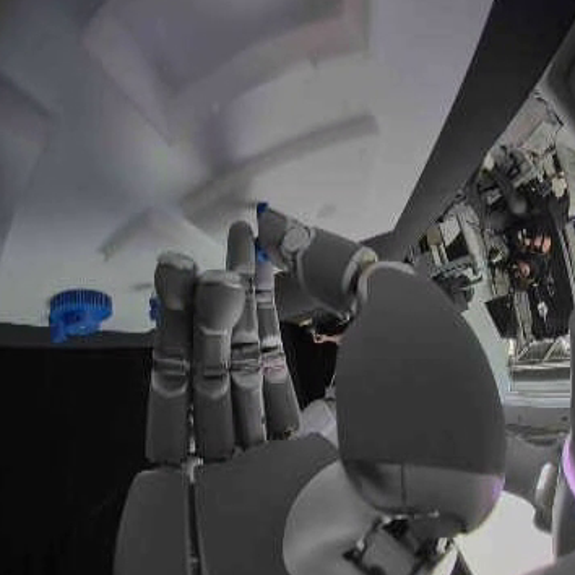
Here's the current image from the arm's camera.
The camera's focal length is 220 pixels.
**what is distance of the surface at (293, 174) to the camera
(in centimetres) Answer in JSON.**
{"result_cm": 12}

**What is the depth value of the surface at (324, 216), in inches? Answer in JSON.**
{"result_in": 7}

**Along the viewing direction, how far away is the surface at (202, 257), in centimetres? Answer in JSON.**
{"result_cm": 17}

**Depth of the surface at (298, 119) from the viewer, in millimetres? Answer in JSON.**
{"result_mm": 89}

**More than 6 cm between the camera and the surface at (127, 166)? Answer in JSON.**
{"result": true}

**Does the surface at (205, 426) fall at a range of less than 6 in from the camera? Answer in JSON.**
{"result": true}

